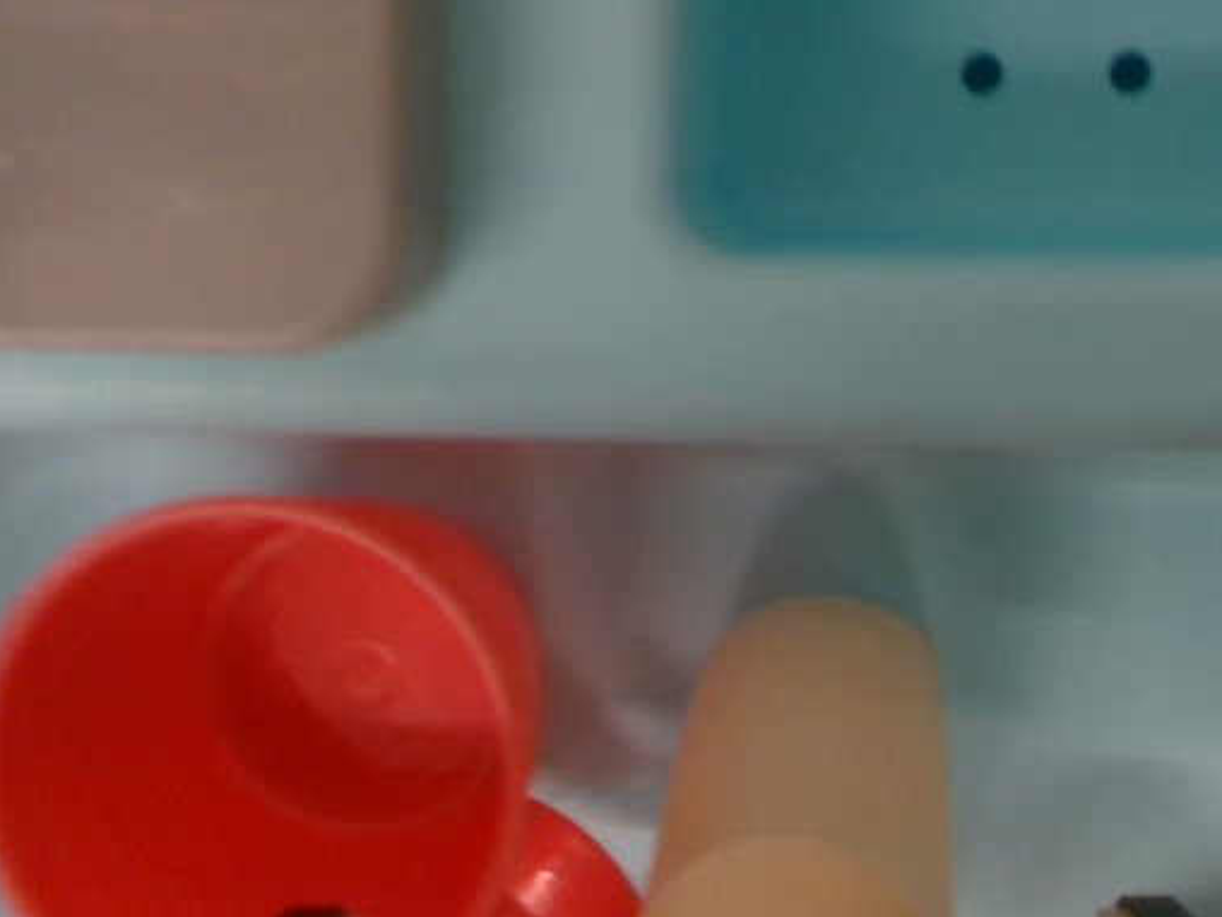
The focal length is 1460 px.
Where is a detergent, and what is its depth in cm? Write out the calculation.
Position in the image: (804, 768)
Edge pixels: (667, 796), (948, 796)
Apparent size = 948 - 667 = 281 px
Actual size: about 2.8 cm
Distance from the camera = focal length * actual size / apparent size = 1460 * 2.8 / 281 = 14.5 cm
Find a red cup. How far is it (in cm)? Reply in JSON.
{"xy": [246, 732], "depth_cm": 19.0}
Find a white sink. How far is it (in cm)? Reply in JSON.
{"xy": [1208, 639], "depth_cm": 18.9}
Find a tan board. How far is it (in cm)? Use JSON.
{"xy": [176, 83], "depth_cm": 11.1}
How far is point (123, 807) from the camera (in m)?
0.17
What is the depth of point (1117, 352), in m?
0.13
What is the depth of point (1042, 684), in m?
0.19
